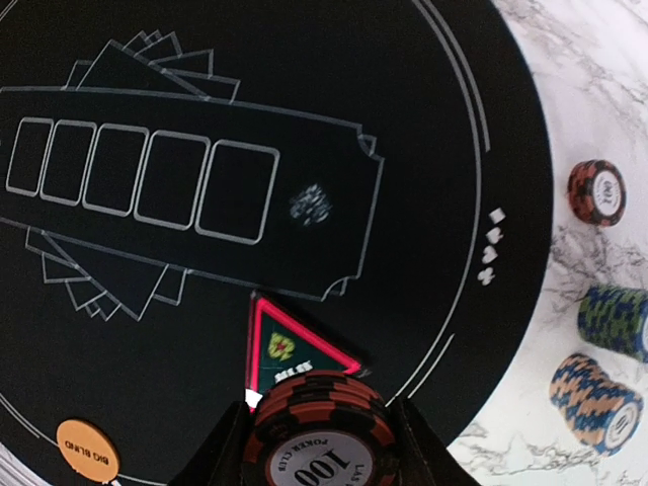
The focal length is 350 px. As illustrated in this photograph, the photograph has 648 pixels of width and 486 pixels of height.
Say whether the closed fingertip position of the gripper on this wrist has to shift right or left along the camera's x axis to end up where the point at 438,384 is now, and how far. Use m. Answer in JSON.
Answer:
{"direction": "right", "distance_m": 0.065}

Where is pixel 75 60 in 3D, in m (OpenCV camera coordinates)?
(-0.147, -0.110, 0.159)

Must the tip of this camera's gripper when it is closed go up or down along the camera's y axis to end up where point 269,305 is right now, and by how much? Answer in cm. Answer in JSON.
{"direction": "up", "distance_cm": 2.1}

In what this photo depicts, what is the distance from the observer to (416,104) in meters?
0.165

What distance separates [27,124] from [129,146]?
0.086 m

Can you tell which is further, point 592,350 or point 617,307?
point 592,350

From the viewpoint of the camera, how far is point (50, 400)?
0.541 feet

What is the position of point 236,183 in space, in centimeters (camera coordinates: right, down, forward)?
(-3.8, -2.7, 16.4)

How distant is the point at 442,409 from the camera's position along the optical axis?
17.0cm

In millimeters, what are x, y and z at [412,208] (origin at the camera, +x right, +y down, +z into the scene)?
(48, -16, 167)

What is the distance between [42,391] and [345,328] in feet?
0.659

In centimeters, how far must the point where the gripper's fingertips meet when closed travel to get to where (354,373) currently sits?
7.3

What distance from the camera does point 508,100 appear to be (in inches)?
6.55

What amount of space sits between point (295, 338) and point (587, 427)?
0.553 feet

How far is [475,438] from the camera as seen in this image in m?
0.174

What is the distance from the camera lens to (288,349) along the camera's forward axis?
16.2 centimetres

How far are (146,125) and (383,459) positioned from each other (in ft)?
0.585

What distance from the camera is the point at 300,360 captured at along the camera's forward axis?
0.162 meters

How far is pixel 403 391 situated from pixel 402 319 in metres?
0.040

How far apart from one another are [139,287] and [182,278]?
0.026 meters

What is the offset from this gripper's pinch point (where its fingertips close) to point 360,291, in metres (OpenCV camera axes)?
(0.021, -0.027, 0.073)

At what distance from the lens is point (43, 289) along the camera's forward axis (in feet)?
0.535

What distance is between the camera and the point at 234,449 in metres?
0.068
